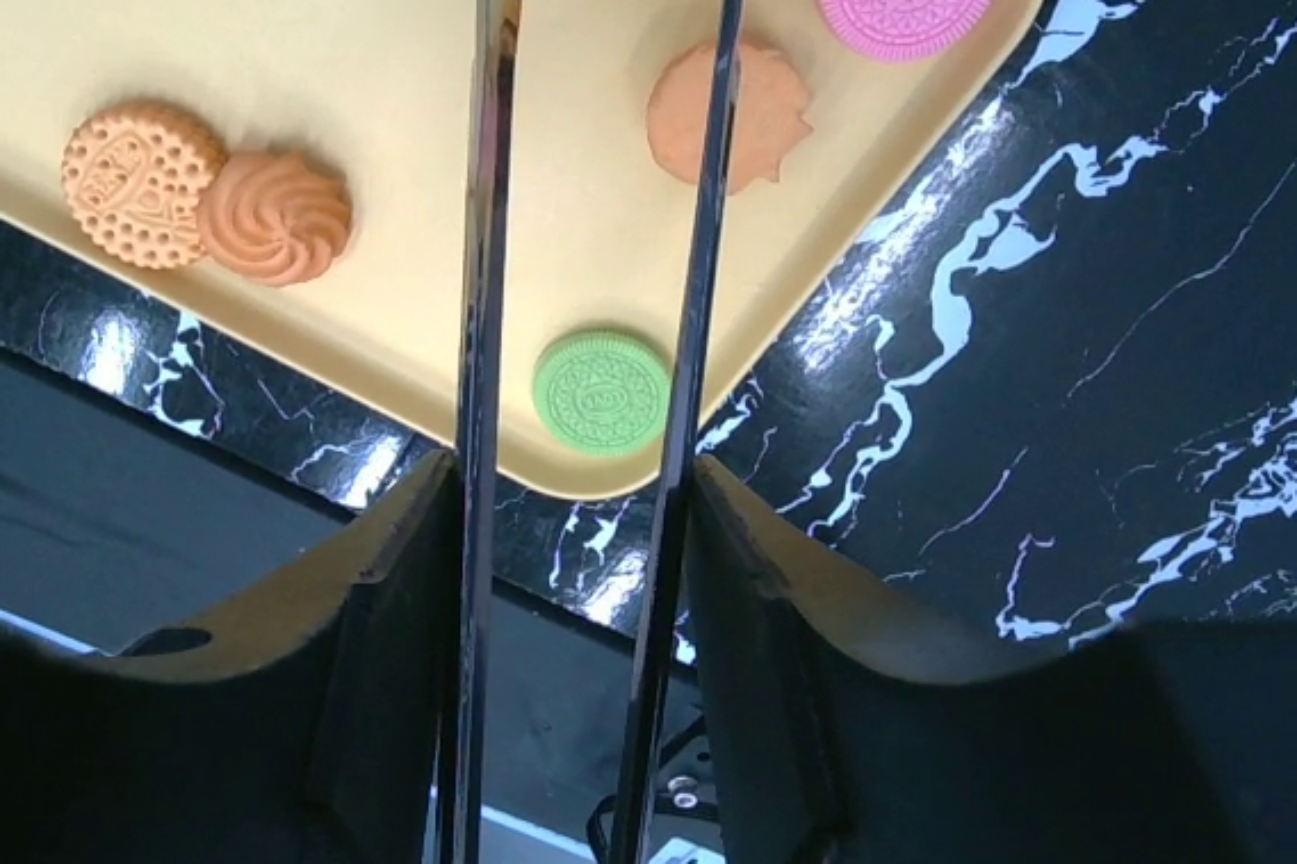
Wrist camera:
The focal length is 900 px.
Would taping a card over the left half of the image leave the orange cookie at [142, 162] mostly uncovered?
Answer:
No
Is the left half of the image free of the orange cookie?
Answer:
No
